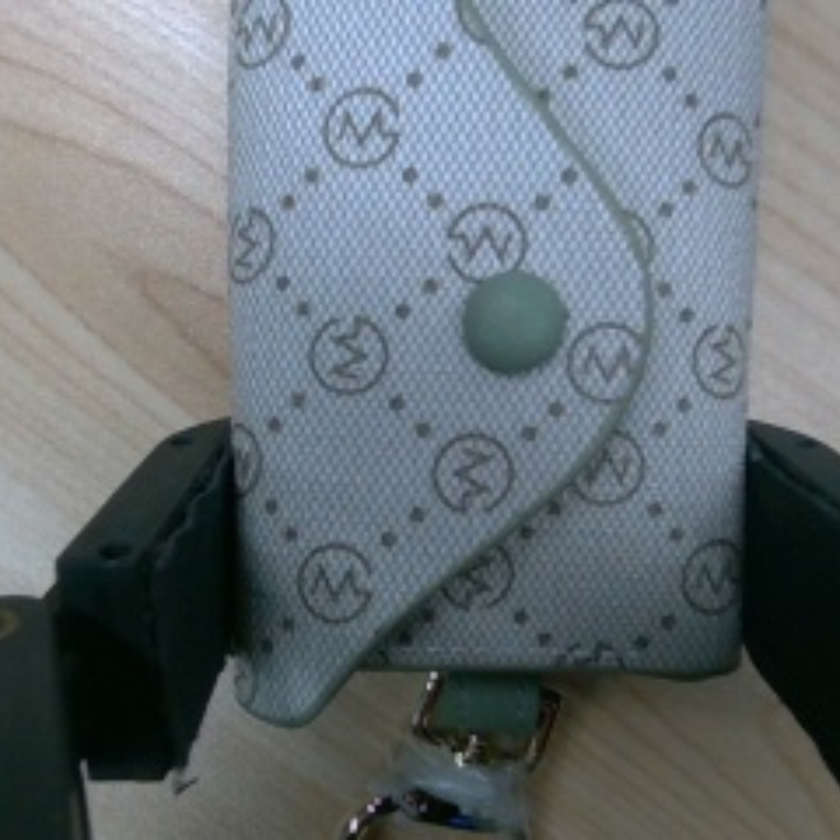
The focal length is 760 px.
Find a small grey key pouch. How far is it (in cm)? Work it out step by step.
Position in the image: (491, 330)
Endpoints: (236, 362), (743, 362)
Apparent span = 743 − 236 = 507 px
True span ≈ 5.2 cm
Distance = focal length × true span ÷ apparent span = 760 × 5.2 ÷ 507 = 7.8 cm
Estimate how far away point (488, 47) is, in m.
0.072
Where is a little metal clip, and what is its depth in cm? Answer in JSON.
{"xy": [449, 771], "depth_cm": 9.9}
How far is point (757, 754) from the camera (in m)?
0.109
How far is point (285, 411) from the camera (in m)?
0.077
